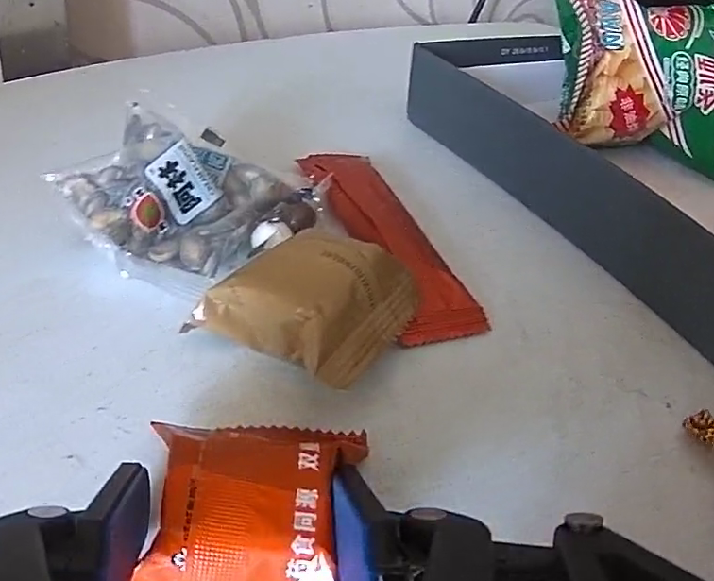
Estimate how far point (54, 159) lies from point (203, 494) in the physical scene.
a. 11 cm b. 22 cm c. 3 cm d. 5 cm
b
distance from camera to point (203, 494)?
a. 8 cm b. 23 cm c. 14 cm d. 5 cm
c
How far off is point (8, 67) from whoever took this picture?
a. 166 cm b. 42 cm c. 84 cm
b
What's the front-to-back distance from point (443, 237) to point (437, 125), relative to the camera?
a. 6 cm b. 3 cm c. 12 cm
a
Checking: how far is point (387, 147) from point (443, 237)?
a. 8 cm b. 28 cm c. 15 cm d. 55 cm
a
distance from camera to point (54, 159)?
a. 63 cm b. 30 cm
b
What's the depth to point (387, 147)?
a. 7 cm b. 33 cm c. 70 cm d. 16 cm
b
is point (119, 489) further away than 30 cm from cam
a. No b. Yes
a
